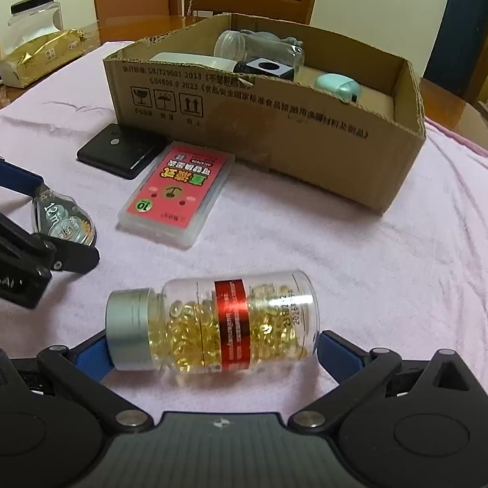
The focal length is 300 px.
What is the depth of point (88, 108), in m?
0.286
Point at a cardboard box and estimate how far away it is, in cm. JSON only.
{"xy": [358, 152], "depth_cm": 17.7}
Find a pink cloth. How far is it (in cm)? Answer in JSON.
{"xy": [452, 267], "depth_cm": 18.7}
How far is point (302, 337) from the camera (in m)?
0.127
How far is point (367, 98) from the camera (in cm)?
30.0
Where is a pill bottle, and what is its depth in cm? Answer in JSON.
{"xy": [239, 322], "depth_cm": 12.7}
